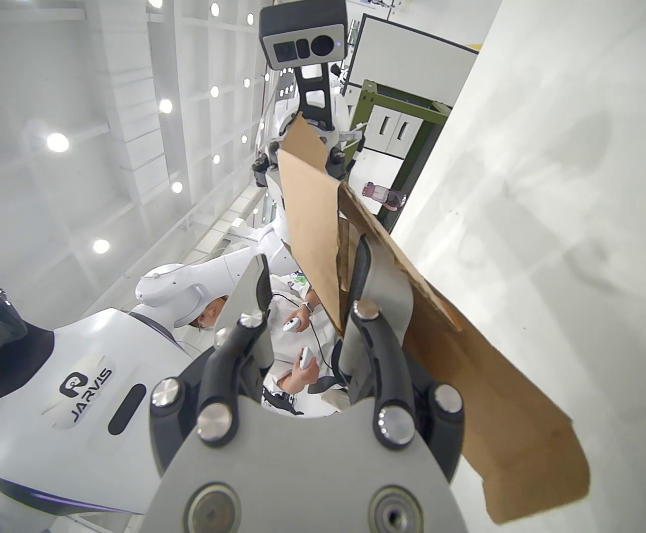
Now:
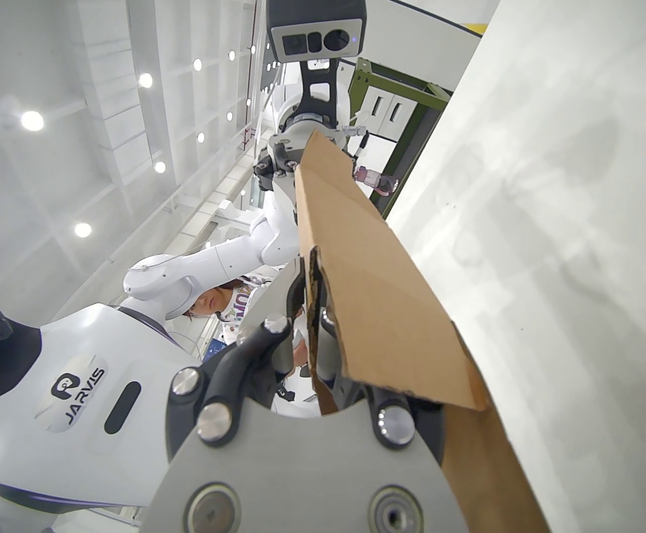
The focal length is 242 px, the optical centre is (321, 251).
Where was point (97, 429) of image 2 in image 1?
[101, 429]
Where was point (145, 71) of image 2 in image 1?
[165, 97]
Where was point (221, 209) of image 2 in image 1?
[234, 227]
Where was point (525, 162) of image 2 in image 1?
[524, 162]
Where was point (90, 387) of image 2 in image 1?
[96, 387]
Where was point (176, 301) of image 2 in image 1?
[185, 308]
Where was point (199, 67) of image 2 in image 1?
[215, 94]
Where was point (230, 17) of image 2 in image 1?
[245, 48]
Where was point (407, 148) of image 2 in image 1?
[414, 164]
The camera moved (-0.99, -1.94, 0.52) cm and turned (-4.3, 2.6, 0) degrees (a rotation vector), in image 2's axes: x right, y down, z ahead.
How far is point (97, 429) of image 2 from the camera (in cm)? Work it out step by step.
Match in image 1: (101, 429)
Lens distortion: too large to triangulate
Depth ≈ 27.4 cm
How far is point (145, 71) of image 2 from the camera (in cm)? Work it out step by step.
Match in image 1: (165, 97)
Lens distortion: too large to triangulate
Depth ≈ 376.0 cm
